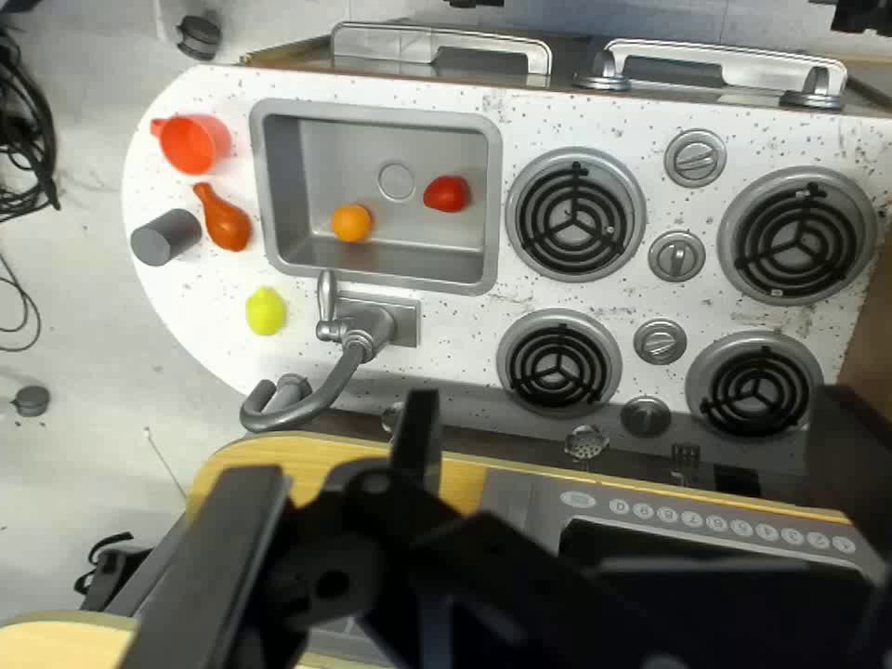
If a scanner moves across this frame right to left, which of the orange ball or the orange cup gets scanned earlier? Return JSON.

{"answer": "the orange ball"}

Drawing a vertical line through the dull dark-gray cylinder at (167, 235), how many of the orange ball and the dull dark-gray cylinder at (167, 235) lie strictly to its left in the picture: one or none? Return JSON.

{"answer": "none"}

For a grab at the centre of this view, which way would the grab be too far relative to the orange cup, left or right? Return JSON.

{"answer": "right"}

